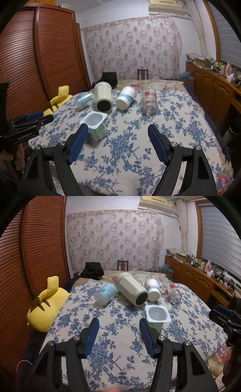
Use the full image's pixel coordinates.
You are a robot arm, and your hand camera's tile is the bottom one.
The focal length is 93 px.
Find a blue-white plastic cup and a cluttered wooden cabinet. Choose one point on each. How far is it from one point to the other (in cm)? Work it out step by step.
Blue-white plastic cup: at (105, 294), depth ~ 31.1 cm
Cluttered wooden cabinet: at (195, 277), depth ~ 110.7 cm
Difference in the image plane ~ 132.5 cm
Depth difference = 110.7 - 31.1 = 79.6 cm
Straight-line distance = sqrt(difference in the image plane**2 + depth difference**2) = sqrt(132.5**2 + 79.6**2) = 154.6 cm
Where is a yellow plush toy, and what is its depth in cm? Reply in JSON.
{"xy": [45, 304], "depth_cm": 45.4}
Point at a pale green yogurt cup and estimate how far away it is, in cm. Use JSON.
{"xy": [158, 316], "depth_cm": 22.8}
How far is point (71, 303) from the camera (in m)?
0.337
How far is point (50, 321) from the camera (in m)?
0.428
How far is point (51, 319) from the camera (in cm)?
43.6
